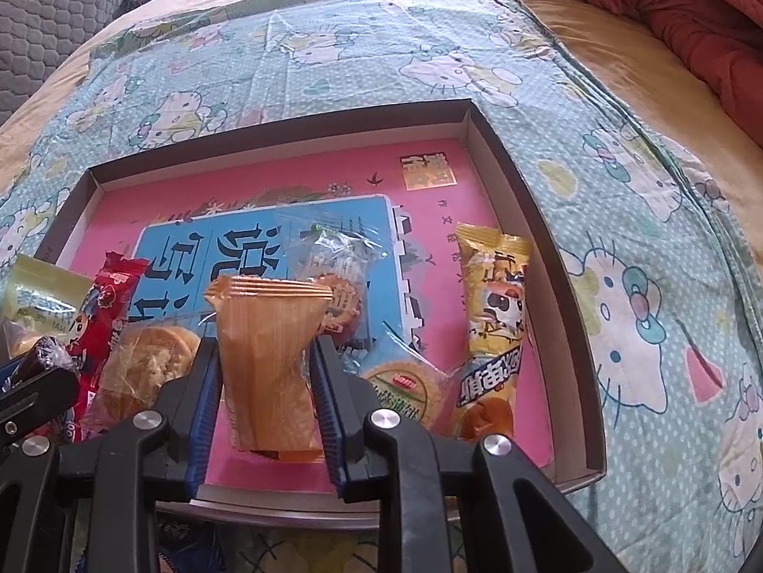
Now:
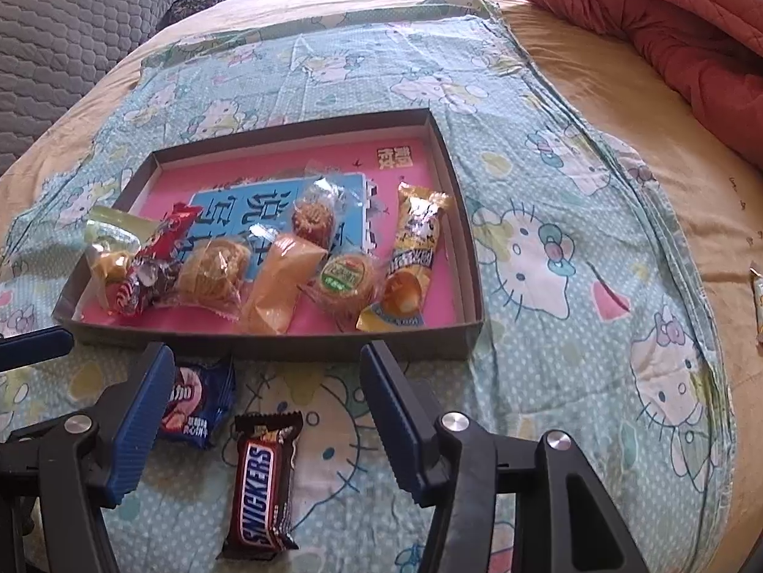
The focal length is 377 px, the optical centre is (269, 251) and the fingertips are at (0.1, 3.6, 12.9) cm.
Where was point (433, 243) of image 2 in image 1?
[522, 332]
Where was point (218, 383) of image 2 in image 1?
[199, 565]
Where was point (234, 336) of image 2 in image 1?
[208, 506]
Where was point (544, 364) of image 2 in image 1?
[643, 484]
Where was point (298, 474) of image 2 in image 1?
out of view
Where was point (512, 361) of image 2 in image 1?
[613, 493]
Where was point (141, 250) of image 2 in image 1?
[65, 336]
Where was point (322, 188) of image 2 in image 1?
[333, 232]
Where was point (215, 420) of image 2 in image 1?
out of view
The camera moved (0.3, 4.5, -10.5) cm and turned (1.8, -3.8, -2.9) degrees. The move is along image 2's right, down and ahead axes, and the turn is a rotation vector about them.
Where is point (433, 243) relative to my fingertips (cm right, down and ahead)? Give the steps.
Match in image 1: (522, 332)
Lens distortion: too large to triangulate
Depth: about 21.8 cm
Right of the camera: about 10.1 cm
Down from the camera: about -0.5 cm
From the fingertips = (right, down, depth) - fingertips = (10.1, -0.5, 21.8) - (0.1, 3.6, 12.9) = (10.0, -4.1, 8.9) cm
If I closed now, would that point be between the fingertips? no
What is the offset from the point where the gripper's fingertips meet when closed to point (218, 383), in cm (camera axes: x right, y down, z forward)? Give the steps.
Match in image 1: (199, 565)
Lens distortion: too large to triangulate
Depth: about 20.6 cm
Right of the camera: about -2.9 cm
Down from the camera: about 7.6 cm
From the fingertips = (right, down, depth) - fingertips = (-2.9, 7.6, 20.6) - (0.1, 3.6, 12.9) = (-3.0, 4.0, 7.7) cm
If I closed now, would that point be between the fingertips? no
